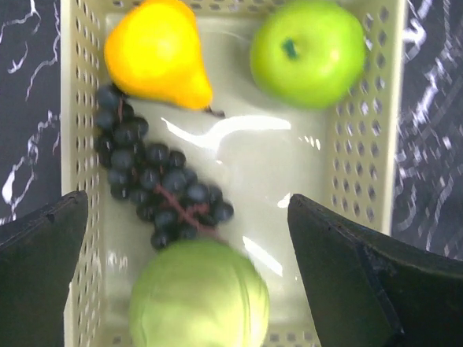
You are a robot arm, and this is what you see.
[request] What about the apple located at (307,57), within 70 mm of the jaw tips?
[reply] No.
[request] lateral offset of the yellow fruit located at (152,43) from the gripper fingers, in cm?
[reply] 2 cm to the left.
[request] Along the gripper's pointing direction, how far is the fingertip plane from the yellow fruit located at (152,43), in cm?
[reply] 11 cm.
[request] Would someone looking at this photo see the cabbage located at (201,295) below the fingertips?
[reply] Yes.
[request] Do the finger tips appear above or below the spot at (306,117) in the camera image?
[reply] Below.
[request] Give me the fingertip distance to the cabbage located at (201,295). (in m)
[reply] 0.08 m.
